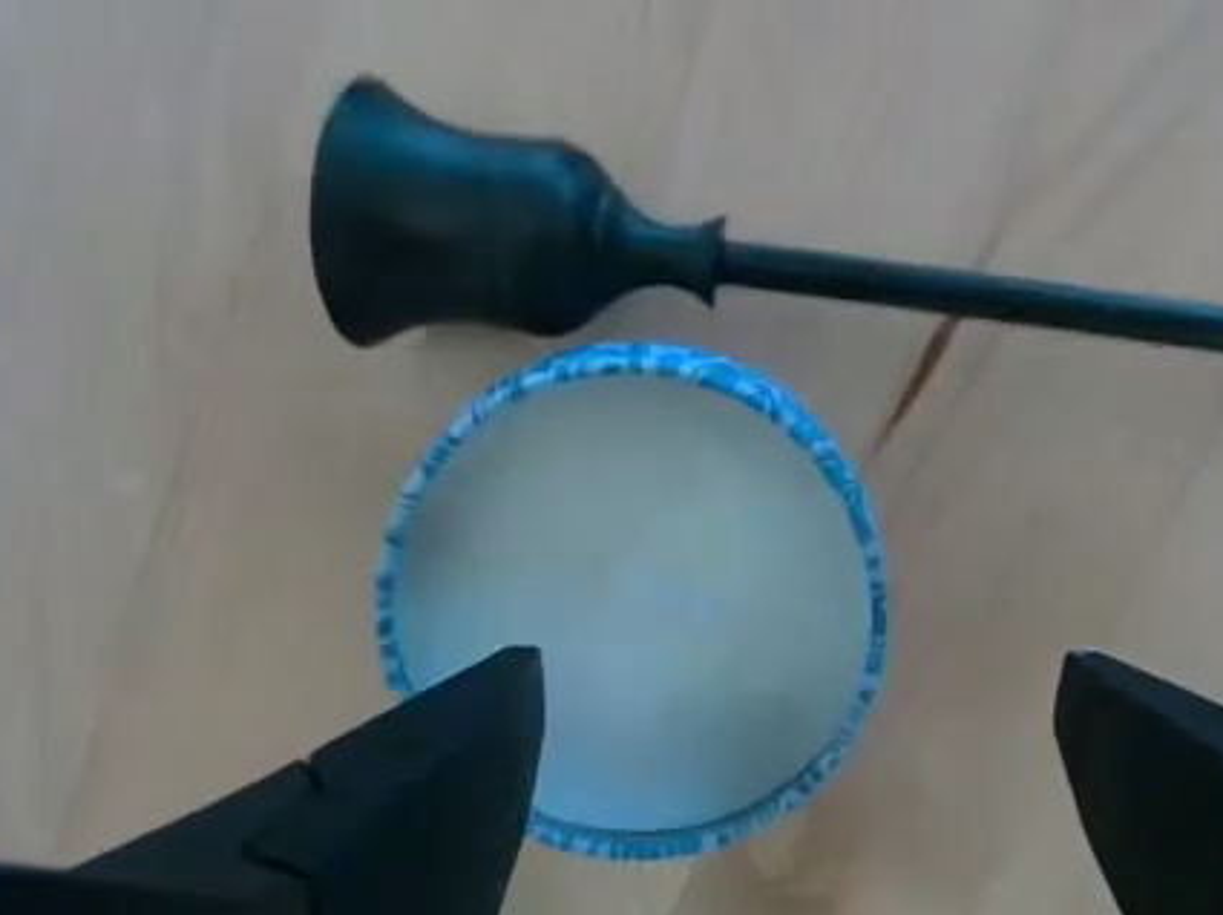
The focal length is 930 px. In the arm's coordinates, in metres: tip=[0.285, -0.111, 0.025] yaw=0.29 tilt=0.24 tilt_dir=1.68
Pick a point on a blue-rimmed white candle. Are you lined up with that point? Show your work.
Blue-rimmed white candle: at (631, 562)
Where the gripper would land: (794, 684)
Gap right in the image ~ -0.019 m
Gap up in the image ~ 0.015 m
Image right, in the arm's axes = (cos(yaw), sin(yaw)) = (cos(0.29), sin(0.29)) = (0.958, 0.286)
Image up, in the arm's axes = (-sin(yaw), cos(yaw)) = (-0.286, 0.958)
Move = gap right * image right + gap up * image up = -0.019 * (0.958, 0.286) + 0.015 * (-0.286, 0.958) = (-0.022, 0.009) m
Target = tip + move = (0.285, -0.111) + (-0.022, 0.009) = (0.263, -0.102) m
Distance to move = sqrt((-0.022)**2 + 0.009**2) = 0.024 m
Lined up (within 0.02 m)? 0.024 >= 0.02, so no
